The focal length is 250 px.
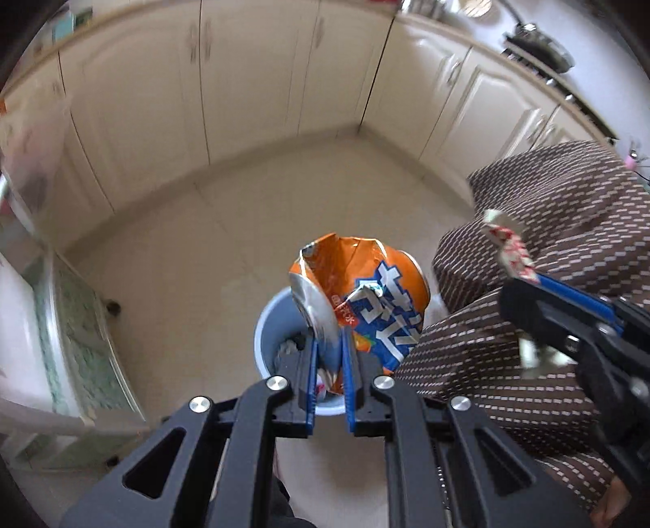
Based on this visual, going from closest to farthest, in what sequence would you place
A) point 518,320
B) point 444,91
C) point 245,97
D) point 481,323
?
point 518,320
point 481,323
point 245,97
point 444,91

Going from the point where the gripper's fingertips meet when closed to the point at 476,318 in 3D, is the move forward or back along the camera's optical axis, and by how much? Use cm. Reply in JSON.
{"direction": "forward", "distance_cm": 9.9}

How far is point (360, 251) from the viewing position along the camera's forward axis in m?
0.153

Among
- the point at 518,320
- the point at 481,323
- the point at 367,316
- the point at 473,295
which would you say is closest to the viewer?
the point at 518,320

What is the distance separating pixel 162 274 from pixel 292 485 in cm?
71.6

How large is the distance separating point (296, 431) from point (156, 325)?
721 mm

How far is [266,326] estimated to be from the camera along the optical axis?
0.405 metres

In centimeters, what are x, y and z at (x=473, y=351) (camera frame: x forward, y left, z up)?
(23.0, -15.8, -8.7)

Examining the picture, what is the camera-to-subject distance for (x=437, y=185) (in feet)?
3.553

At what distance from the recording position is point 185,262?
0.703 m

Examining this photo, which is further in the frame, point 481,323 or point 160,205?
point 160,205

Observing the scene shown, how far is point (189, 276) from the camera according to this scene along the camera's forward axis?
0.685m

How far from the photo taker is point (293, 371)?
0.087m

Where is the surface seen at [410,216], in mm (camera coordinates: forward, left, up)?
(979, -340, 229)

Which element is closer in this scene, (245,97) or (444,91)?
(245,97)

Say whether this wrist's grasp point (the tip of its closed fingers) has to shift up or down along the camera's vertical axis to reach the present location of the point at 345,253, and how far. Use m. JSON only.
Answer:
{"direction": "up", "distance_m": 0.046}

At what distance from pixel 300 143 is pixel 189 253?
28.60 inches

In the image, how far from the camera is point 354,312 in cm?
13.8

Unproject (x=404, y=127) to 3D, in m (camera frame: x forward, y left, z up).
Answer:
(1.037, -0.374, 0.702)

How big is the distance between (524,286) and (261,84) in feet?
3.145

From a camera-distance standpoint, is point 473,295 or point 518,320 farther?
point 473,295

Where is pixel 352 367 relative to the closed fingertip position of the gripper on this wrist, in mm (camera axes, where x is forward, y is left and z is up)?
(-45, -9, 0)

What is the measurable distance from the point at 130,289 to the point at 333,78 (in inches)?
44.26

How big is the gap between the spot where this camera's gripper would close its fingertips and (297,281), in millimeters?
35

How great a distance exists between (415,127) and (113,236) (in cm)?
137.8

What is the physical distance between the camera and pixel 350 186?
1.005 meters

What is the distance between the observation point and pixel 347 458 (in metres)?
0.509
